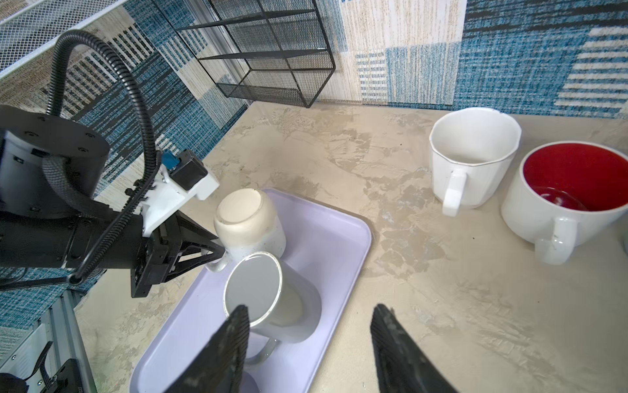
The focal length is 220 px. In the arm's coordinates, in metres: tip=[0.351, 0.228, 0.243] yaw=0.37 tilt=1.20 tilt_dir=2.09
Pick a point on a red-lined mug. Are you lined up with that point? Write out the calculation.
Red-lined mug: at (557, 217)
Going straight down, the gripper lands at: (377, 365)
Offset right in the image ≈ 0.198 m
Offset up in the image ≈ 0.095 m
Image right, in the arm's axes = (cos(yaw), sin(yaw)) = (cos(0.37), sin(0.37)) = (0.932, 0.362)
Image up, in the arm's axes = (-sin(yaw), cos(yaw)) = (-0.362, 0.932)
Move = offset right * image right + offset up * image up = 0.198 * (0.932, 0.362) + 0.095 * (-0.362, 0.932) = (0.150, 0.160) m
Target = tip + move = (0.351, 0.228) + (0.150, 0.160) = (0.501, 0.388) m
Length of the move = sqrt(0.150^2 + 0.160^2) = 0.219 m
Lined up (within 0.02 m)? 0.219 >= 0.02, so no
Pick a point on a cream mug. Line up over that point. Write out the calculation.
Cream mug: at (244, 221)
Going straight down, the gripper lands at: (377, 365)
Offset right in the image ≈ -0.121 m
Offset up in the image ≈ 0.134 m
Image right, in the arm's axes = (cos(yaw), sin(yaw)) = (cos(0.37), sin(0.37)) = (0.932, 0.362)
Image up, in the arm's axes = (-sin(yaw), cos(yaw)) = (-0.362, 0.932)
Move = offset right * image right + offset up * image up = -0.121 * (0.932, 0.362) + 0.134 * (-0.362, 0.932) = (-0.161, 0.081) m
Target = tip + move = (0.351, 0.228) + (-0.161, 0.081) = (0.190, 0.309) m
Length of the move = sqrt((-0.161)^2 + 0.081^2) = 0.180 m
Lined up before the move (within 0.02 m)? 0.180 >= 0.02, so no
